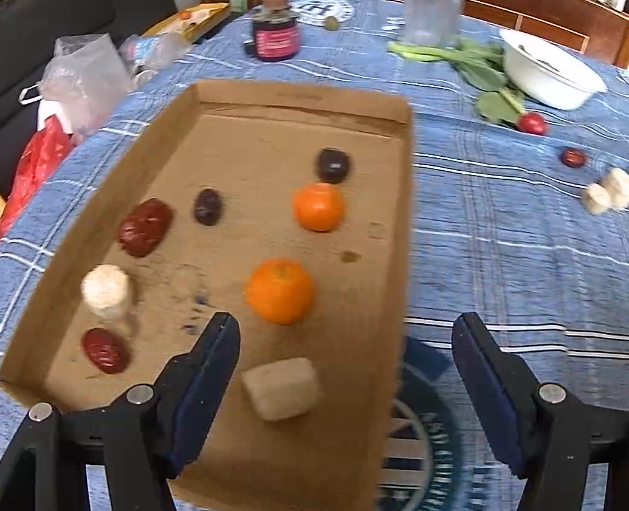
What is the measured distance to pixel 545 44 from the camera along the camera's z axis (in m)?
0.377

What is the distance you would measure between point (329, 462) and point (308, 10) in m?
0.590

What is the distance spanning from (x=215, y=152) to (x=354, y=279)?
0.165 metres

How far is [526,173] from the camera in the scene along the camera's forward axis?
286 millimetres

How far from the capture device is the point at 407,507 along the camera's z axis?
15.0 centimetres

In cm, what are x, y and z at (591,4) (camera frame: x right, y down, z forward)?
(69.6, -62.3, 58.5)

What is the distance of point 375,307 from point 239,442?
0.355 ft

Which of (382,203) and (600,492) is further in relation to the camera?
(382,203)

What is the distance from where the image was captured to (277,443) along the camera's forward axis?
0.170 metres

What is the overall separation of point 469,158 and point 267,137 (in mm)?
178

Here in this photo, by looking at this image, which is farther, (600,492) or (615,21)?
(615,21)

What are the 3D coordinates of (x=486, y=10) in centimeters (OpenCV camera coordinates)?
(44.0, -63.1, 74.0)

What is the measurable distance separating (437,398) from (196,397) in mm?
145

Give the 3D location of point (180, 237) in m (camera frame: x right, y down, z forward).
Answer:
(-0.093, -0.011, 0.246)

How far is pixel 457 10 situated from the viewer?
1.217 ft

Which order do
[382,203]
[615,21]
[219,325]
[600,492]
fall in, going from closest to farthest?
[219,325], [600,492], [382,203], [615,21]

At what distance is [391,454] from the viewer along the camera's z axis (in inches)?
6.60

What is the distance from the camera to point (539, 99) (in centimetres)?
35.0

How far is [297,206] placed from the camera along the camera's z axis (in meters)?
0.237

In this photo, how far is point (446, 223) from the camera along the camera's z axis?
255 mm

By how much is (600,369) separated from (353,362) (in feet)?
0.536

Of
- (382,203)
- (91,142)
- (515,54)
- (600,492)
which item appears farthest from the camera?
(515,54)
